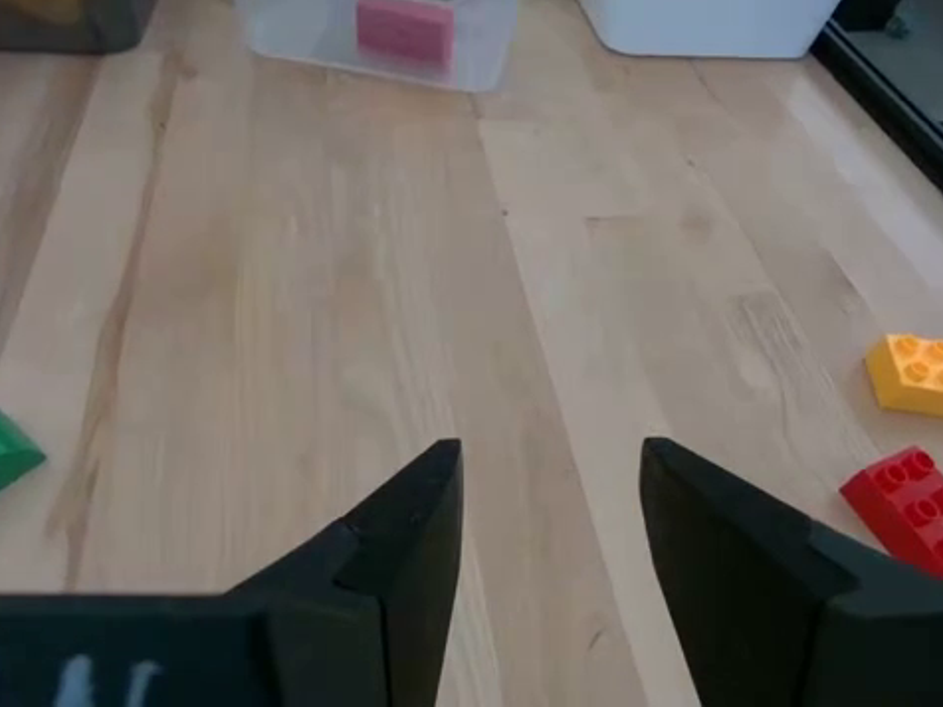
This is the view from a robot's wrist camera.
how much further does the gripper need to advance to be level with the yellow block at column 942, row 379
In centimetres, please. Roughly 16.1 centimetres.
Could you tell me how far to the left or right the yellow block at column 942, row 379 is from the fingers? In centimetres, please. Right 18.7 centimetres.
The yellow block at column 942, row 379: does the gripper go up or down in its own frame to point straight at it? Down.
